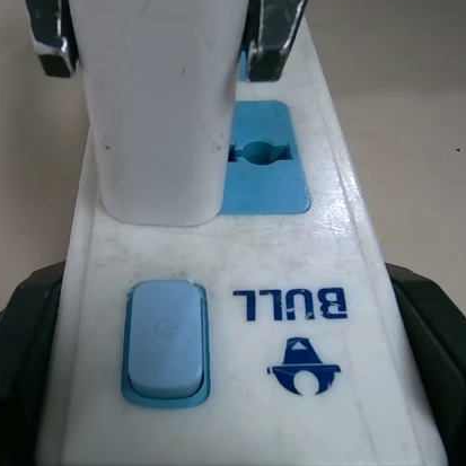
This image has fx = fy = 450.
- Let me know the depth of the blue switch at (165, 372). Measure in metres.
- 0.067 metres.
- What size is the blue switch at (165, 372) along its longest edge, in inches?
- 0.8 inches.
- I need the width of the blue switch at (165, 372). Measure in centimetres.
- 1.3 centimetres.
